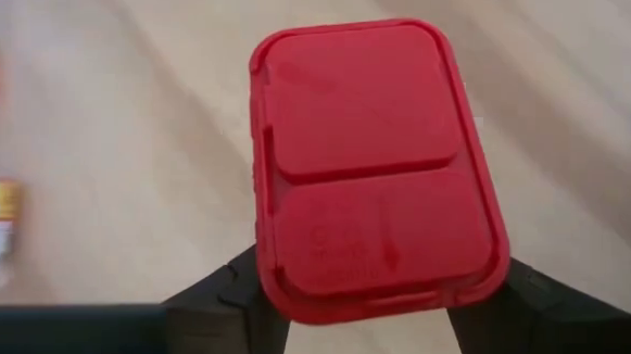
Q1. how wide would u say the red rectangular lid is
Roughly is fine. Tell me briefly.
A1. 5 cm

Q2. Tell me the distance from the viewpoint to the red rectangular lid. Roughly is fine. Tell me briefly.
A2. 7 cm from the camera.

